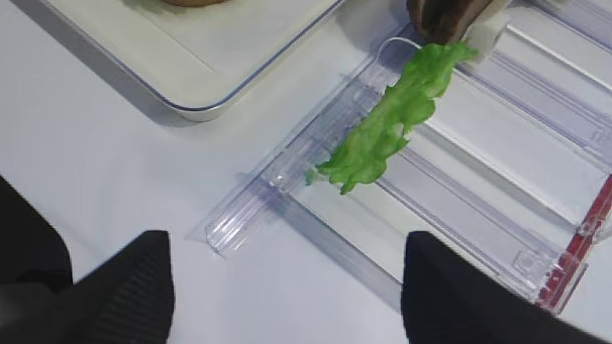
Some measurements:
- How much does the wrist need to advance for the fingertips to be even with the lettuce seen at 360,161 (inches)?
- 4.9 in forward.
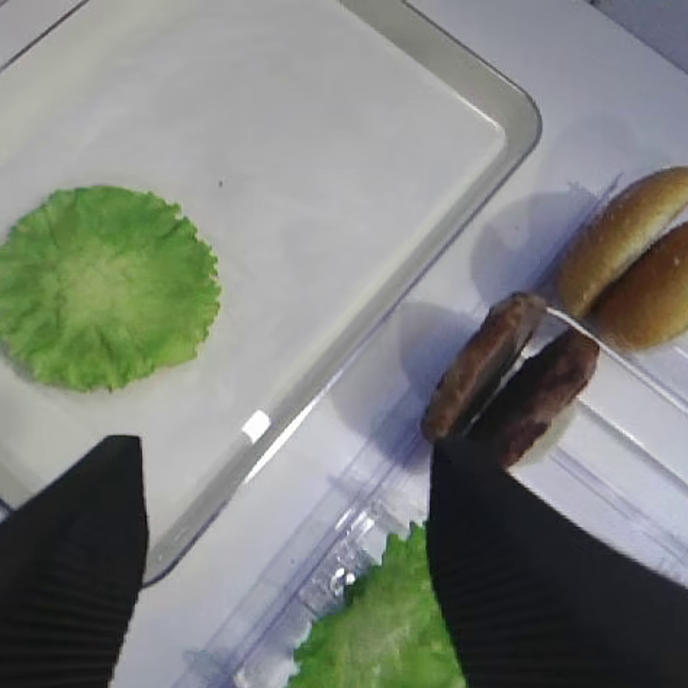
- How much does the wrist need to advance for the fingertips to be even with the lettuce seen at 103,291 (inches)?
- 9.6 in forward.
